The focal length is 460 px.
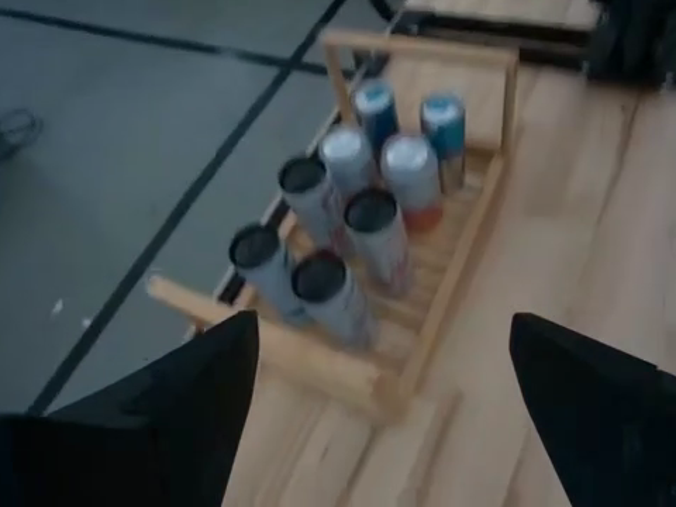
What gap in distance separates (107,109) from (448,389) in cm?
238.3

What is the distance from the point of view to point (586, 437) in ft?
0.256

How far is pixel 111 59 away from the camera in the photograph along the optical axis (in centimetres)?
253.2

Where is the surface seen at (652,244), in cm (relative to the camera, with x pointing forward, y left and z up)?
(52.1, -37.2, 1.1)

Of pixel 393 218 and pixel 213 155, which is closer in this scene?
pixel 393 218

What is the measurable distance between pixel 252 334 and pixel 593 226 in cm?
56.5

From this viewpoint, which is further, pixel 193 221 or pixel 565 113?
pixel 193 221

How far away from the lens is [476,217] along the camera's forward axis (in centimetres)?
57.4

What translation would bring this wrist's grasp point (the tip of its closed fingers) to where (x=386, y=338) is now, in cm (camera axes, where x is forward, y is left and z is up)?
(43.2, -4.4, -8.1)

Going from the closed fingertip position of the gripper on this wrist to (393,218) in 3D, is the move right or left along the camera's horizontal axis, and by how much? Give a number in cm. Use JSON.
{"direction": "right", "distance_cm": 3.9}

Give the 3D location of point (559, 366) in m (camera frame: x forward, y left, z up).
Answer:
(0.085, -0.043, -0.022)

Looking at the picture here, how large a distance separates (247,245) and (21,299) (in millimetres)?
1752

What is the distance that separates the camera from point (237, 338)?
0.288 feet

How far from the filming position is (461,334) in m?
0.524

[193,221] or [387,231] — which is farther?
[193,221]

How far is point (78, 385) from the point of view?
1.540 m

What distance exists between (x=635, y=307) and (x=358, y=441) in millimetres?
341

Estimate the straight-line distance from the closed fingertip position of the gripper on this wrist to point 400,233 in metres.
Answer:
0.355

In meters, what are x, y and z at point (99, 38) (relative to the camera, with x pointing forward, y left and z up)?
(2.680, 1.381, 1.244)

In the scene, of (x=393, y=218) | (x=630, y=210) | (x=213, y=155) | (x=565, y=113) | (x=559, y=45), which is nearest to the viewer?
(x=393, y=218)

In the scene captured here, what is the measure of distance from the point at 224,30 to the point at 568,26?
2169 mm

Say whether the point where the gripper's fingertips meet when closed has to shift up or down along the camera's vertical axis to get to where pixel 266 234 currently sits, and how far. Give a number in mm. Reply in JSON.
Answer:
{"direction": "up", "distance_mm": 39}

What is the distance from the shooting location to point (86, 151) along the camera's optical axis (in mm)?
2178

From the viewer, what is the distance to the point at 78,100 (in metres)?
2.410

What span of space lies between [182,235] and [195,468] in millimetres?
1803

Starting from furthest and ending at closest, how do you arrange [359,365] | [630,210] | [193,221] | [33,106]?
[33,106]
[193,221]
[630,210]
[359,365]

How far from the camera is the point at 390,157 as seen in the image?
521 millimetres
